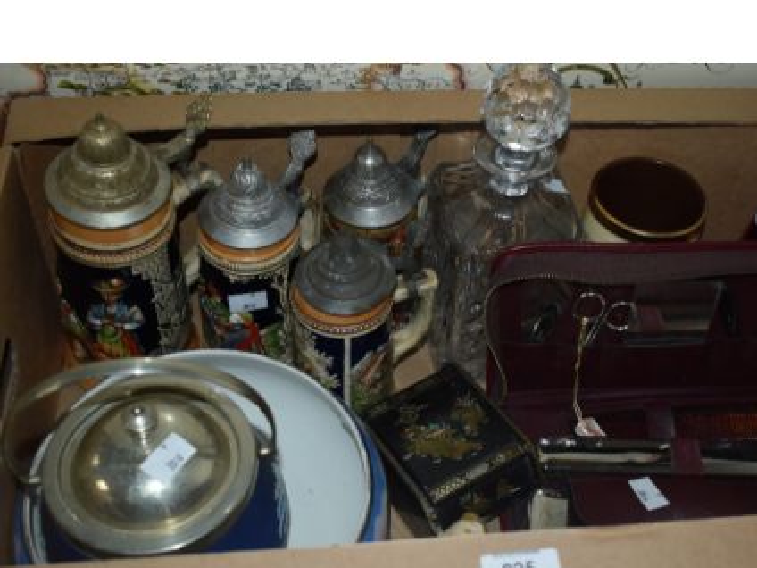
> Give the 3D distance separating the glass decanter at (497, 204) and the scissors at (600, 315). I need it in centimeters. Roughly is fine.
It comes to 11 cm.
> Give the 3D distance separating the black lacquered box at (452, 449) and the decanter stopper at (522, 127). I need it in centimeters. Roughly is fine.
It comes to 23 cm.
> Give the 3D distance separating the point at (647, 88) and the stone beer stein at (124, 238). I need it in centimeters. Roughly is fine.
It comes to 40 cm.
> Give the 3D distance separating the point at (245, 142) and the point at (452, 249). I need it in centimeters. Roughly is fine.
It comes to 17 cm.
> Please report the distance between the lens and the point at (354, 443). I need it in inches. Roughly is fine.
Roughly 39 in.
